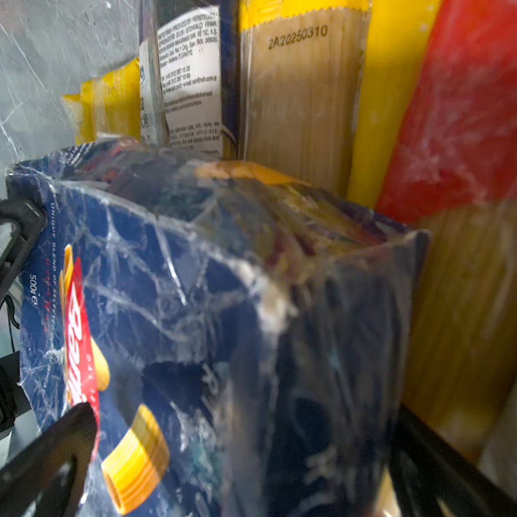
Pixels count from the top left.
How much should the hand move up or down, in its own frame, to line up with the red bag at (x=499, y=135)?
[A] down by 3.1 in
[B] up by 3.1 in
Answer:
[B] up by 3.1 in
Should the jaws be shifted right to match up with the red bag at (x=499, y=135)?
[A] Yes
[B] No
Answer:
[A] Yes
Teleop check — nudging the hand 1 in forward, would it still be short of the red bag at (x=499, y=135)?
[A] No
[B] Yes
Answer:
[A] No
